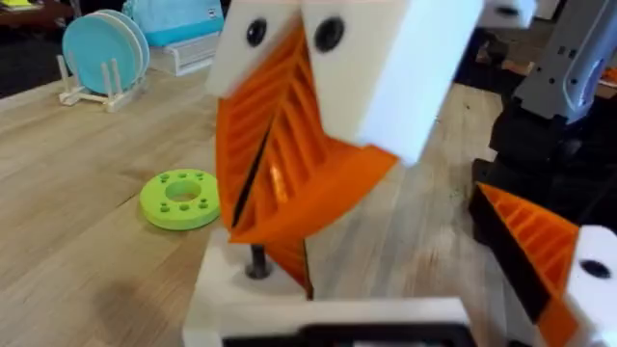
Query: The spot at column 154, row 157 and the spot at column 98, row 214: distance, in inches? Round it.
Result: 5 inches
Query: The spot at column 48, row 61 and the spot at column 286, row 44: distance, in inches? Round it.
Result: 135 inches
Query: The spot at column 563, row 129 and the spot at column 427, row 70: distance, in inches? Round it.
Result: 14 inches
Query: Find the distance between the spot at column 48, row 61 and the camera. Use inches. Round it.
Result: 109 inches
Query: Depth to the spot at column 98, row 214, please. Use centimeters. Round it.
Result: 37 centimeters
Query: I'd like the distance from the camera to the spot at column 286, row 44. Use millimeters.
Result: 145 millimeters
